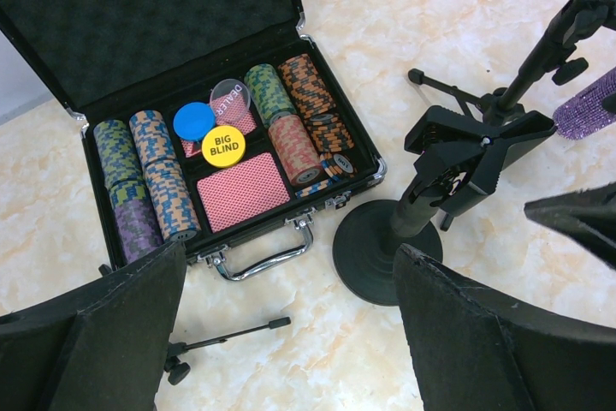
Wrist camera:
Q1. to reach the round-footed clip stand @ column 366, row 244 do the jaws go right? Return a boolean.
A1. true

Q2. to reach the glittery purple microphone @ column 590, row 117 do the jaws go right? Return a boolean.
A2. true

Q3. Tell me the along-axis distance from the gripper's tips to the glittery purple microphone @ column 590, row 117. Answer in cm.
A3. 19.2

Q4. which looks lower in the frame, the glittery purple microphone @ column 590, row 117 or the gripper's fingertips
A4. the gripper's fingertips

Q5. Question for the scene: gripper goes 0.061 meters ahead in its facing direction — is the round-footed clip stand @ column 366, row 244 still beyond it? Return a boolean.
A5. true

